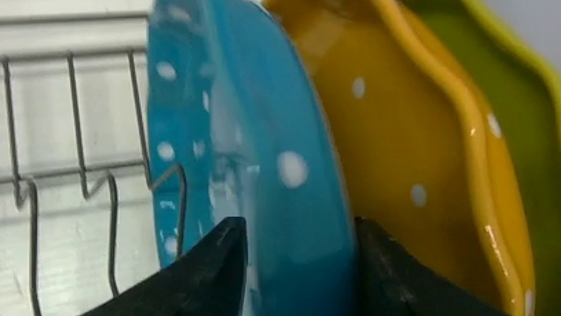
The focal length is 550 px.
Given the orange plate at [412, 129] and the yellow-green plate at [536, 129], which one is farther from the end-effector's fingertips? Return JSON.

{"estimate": "yellow-green plate"}

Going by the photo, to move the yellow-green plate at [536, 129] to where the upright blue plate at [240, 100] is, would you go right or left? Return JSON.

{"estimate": "left"}

